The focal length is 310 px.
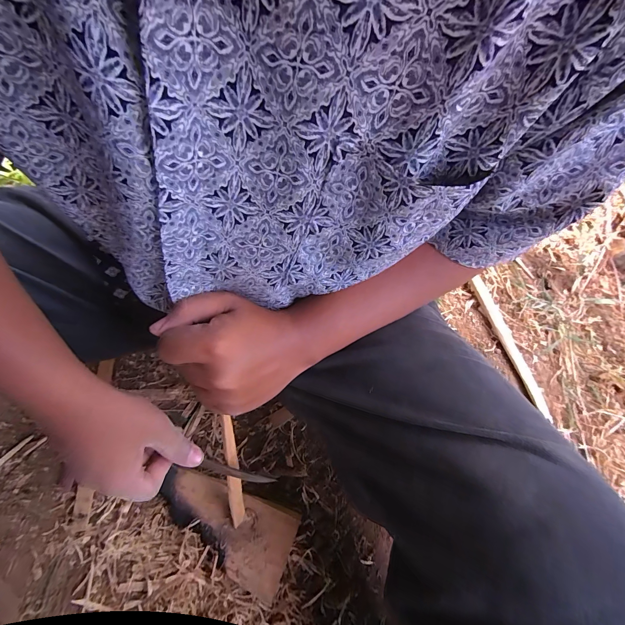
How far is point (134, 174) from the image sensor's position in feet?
0.550

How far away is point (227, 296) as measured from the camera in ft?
0.874

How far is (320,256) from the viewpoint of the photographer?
236 millimetres

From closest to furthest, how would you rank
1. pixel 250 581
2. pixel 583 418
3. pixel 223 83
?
pixel 223 83, pixel 250 581, pixel 583 418

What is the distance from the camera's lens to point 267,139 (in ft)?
0.566

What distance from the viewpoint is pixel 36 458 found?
0.427 meters

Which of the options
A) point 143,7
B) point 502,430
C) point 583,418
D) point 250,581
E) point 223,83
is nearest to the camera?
point 143,7

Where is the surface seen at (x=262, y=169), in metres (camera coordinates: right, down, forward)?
(-0.030, -0.085, 0.186)

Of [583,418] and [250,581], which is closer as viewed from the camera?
[250,581]

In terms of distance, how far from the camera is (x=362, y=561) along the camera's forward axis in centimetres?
39.4

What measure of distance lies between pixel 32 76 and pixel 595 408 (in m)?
0.843

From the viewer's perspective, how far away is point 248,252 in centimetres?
22.7

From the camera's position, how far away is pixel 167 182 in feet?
0.576

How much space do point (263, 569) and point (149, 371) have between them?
31.1cm

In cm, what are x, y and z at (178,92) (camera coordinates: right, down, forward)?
(-6.3, -10.4, 14.8)

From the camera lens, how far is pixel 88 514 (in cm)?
39.7

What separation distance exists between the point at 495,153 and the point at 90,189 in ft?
0.858

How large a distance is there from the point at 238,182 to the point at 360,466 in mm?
253

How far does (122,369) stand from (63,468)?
14.2cm

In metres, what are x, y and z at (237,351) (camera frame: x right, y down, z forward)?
(-0.056, 0.029, 0.232)

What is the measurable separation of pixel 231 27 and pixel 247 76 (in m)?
0.018

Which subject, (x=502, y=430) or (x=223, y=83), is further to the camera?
(x=502, y=430)
